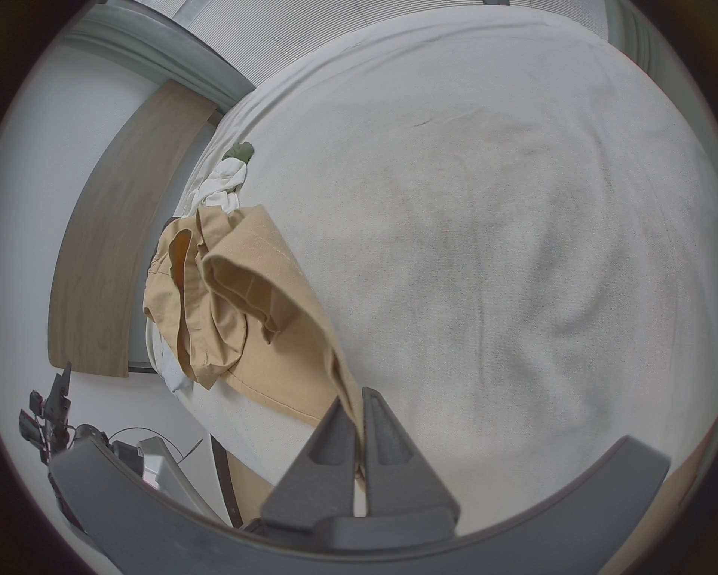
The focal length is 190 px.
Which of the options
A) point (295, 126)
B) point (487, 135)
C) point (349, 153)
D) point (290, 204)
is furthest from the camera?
point (295, 126)

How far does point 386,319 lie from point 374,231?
80 mm

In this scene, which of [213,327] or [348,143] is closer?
[213,327]

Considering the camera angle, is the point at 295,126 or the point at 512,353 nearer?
the point at 512,353

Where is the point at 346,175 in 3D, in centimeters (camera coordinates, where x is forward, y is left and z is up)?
(20.5, 1.4, 13.0)

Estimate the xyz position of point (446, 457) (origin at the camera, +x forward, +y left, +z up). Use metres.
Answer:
(0.105, -0.064, -0.123)

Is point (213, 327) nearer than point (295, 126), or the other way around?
point (213, 327)

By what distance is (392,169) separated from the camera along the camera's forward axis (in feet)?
0.58

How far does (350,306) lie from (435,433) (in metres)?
0.12

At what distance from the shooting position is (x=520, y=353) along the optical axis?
0.10 m

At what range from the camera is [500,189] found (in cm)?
12.6

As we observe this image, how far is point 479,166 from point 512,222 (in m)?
0.06

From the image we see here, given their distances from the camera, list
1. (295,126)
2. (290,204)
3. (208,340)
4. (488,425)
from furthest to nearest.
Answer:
(295,126), (290,204), (208,340), (488,425)

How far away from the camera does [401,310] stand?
0.15 meters

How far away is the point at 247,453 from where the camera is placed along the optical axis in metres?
0.20

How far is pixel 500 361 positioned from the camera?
106 mm

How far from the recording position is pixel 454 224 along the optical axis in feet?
0.46

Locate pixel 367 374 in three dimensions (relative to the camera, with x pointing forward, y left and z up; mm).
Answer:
(150, -7, -71)

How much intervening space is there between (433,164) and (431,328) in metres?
0.15

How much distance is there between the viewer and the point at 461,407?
11.1 centimetres

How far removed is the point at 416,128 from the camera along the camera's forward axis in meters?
0.17

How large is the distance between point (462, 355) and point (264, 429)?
0.23m

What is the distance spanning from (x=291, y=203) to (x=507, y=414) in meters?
0.31
